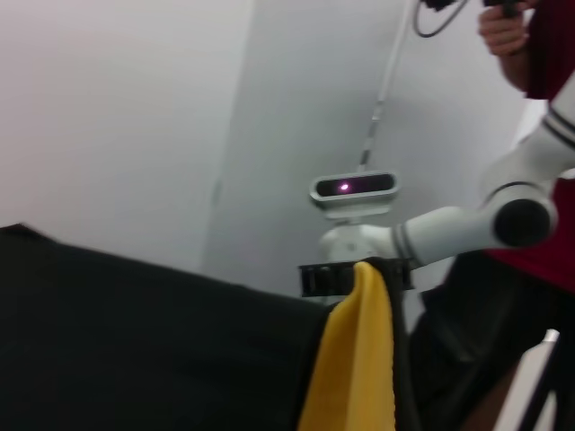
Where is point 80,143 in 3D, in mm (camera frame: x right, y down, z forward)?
(-292, -109, 800)

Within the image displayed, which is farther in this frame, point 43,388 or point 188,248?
point 188,248

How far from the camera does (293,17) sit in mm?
977

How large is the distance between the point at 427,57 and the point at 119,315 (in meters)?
0.925

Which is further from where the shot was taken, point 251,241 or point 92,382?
point 251,241

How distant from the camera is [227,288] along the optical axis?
0.856 metres

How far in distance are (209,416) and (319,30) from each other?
2.404 ft

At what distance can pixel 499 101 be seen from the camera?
4.428ft

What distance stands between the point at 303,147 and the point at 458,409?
0.544 meters

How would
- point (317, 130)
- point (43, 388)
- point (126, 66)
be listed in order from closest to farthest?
point (43, 388), point (126, 66), point (317, 130)

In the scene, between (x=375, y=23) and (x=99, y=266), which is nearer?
(x=99, y=266)

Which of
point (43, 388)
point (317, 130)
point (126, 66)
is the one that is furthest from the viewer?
point (317, 130)

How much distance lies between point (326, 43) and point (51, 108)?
523 millimetres

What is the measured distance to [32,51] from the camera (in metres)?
0.744

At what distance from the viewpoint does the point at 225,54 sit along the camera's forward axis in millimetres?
816

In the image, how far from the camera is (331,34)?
3.456 ft

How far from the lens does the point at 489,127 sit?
53.70 inches

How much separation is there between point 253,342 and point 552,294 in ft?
1.652

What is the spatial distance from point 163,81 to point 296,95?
303mm

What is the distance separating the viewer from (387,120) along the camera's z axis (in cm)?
128.8

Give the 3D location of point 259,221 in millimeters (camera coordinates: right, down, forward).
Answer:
(-42, 6, 1022)

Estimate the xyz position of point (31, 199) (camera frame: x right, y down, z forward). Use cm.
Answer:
(-36.8, -2.7, 81.5)

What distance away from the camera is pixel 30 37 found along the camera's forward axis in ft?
2.418
